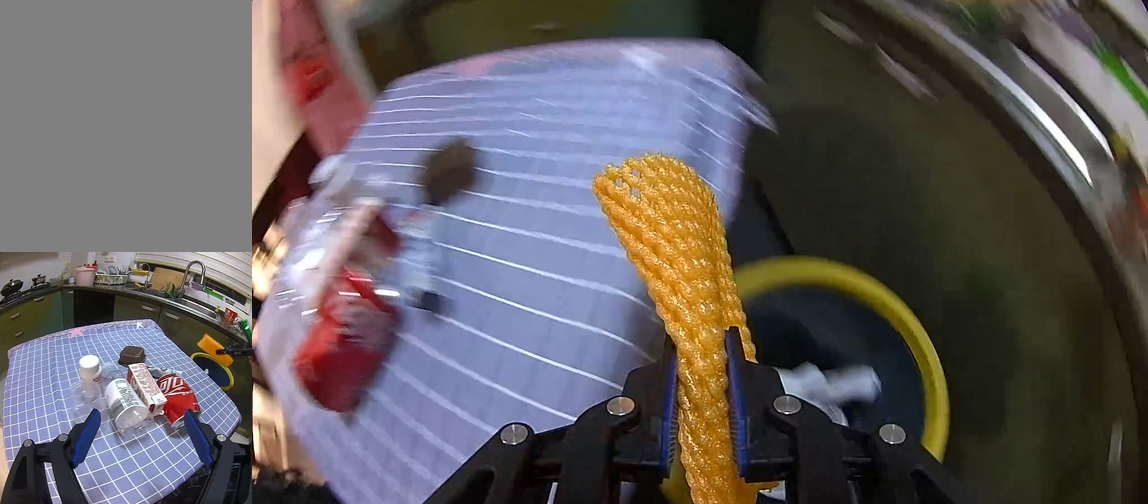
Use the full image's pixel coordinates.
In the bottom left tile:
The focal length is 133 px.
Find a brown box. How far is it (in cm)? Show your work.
Position in the image: (132, 355)
Endpoints: (119, 358), (144, 352)
Apparent span = sqrt((144 - 119)**2 + (358 - 352)**2) = 26 px
Physical span ~ 7.0 cm
Depth = focal length * physical span / apparent span = 133 * 7.0 / 26 = 35.8 cm
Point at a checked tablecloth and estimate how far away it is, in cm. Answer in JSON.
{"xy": [56, 356], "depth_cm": 33.5}
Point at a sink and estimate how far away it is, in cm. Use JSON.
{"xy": [195, 305], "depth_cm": 97.9}
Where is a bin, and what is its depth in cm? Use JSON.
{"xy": [230, 383], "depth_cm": 48.2}
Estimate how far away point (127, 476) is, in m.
0.173
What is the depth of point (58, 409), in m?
0.230
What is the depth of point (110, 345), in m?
0.422
